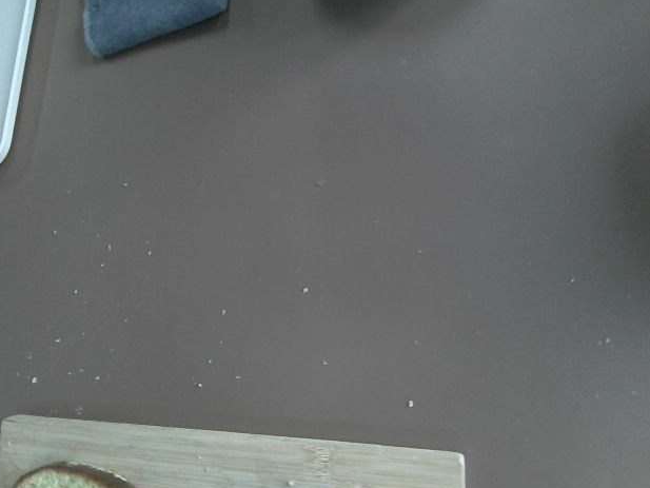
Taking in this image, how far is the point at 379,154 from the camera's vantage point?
1.109 feet

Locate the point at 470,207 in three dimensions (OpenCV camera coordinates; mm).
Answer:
(95, -24, 318)

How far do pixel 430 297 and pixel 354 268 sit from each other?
5.4 centimetres

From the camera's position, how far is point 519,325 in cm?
30.1

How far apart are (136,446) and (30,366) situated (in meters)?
0.122

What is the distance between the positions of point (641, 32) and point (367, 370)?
27.7cm

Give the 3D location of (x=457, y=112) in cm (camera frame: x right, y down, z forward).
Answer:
(8.9, -8.9, 32.9)

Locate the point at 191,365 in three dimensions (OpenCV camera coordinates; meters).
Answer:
(-0.096, 0.087, 0.349)

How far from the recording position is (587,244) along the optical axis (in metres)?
0.298

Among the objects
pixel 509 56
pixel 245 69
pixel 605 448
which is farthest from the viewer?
pixel 245 69

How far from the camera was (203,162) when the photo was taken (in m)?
0.370

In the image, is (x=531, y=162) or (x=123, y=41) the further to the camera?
(x=123, y=41)

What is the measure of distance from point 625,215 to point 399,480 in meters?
0.209

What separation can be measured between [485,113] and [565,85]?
51mm

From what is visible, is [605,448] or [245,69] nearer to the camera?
[605,448]

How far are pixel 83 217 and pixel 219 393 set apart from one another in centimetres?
18.0

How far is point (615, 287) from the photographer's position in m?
0.291

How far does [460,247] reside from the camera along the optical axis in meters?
0.316

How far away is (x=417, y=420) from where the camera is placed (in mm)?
308

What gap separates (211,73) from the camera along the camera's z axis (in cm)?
38.0

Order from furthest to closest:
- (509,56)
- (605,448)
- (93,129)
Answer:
(93,129) → (509,56) → (605,448)

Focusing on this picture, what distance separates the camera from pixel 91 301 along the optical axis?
0.376m

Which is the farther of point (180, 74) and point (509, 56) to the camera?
point (180, 74)
